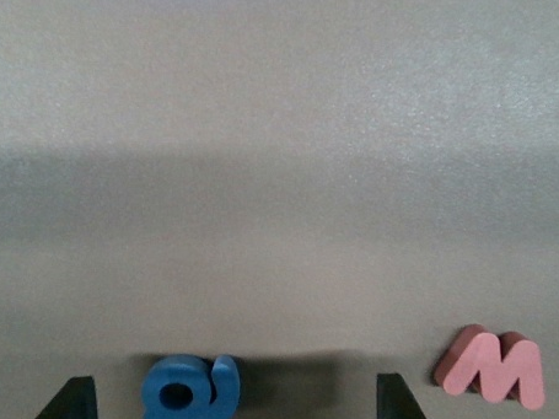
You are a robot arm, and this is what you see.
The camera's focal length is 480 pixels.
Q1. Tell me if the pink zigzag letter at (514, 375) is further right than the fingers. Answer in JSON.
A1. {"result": true}

